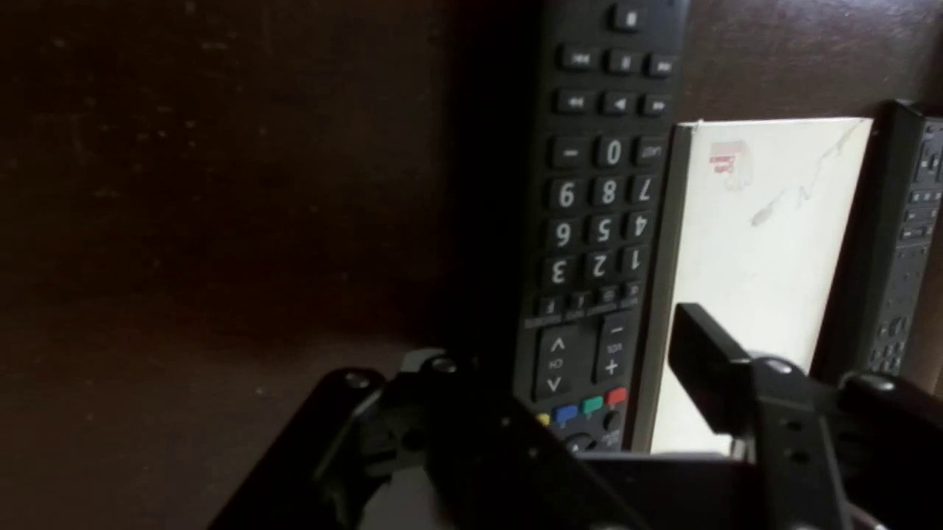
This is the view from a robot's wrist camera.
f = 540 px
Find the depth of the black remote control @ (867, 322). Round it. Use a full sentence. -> The estimated depth of the black remote control @ (867, 322) from the camera is 27 centimetres.
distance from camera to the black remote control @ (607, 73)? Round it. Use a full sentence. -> Looking through the camera, the black remote control @ (607, 73) is about 14 centimetres away.
